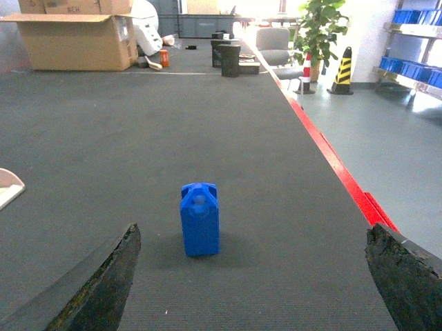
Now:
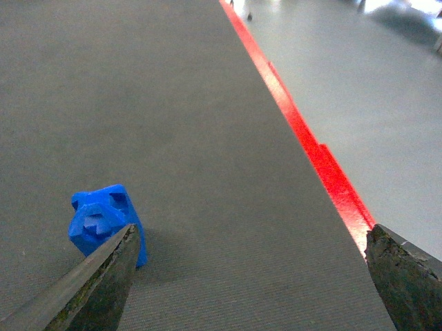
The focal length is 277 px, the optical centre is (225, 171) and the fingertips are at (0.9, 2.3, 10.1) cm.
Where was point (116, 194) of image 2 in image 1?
[212, 188]
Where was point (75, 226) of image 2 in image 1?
[185, 202]
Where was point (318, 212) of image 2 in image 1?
[361, 238]
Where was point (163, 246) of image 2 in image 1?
[232, 244]
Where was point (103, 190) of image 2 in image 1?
[204, 184]
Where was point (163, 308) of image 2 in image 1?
[231, 284]
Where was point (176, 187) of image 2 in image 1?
[243, 207]
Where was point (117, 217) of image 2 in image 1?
[213, 200]
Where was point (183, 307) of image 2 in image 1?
[247, 286]
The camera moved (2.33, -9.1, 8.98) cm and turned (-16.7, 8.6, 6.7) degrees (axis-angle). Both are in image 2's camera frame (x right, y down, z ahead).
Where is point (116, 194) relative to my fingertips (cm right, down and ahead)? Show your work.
In image 1: (212, 188)
Lens distortion: small
With the camera's turn undone = (212, 188) rotated by (16.7, -8.6, -6.7) degrees = (166, 110)
Shift in y = 110 − 194 = -84 px
Pixels from centre = 110 − 171 = -61 px
Depth = (focal length × move down − pixels from centre × move ahead) ÷ shift = (277 × (-9.1) − (-61) × 8.98) ÷ (-84) = (-2520.7 − (-547.78)) ÷ (-84) = -1972.92 ÷ (-84) = 23.5 cm
Right of the camera = (x − centre x) × depth ÷ focal length = (116 − 225) × 23.5 ÷ 277 = -9.2 cm
Down from the camera = (y − centre y) × depth ÷ focal length = (194 − 171) × 23.5 ÷ 277 = 2.0 cm
From the fingertips = (right, down, depth) − fingertips = (-9.2, 2.0, 23.5) − (0.9, 2.3, 10.1) = (-10.1, -0.3, 13.4) cm
Would closing now pinch that exact spot? no
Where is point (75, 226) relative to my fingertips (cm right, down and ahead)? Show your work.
In image 1: (185, 202)
Lens distortion: small
With the camera's turn undone = (185, 202) rotated by (16.7, -8.6, -6.7) degrees = (140, 128)
Shift in y = 128 − 226 = -98 px
Pixels from centre = 128 − 171 = -43 px
Depth = (focal length × move down − pixels from centre × move ahead) ÷ shift = (277 × (-9.1) − (-43) × 8.98) ÷ (-98) = (-2520.7 − (-386.14)) ÷ (-98) = -2134.56 ÷ (-98) = 21.8 cm
Right of the camera = (x − centre x) × depth ÷ focal length = (75 − 225) × 21.8 ÷ 277 = -11.8 cm
Down from the camera = (y − centre y) × depth ÷ focal length = (226 − 171) × 21.8 ÷ 277 = 4.3 cm
From the fingertips = (right, down, depth) − fingertips = (-11.8, 4.3, 21.8) − (0.9, 2.3, 10.1) = (-12.7, 2.0, 11.7) cm
Would closing now pinch that exact spot? no
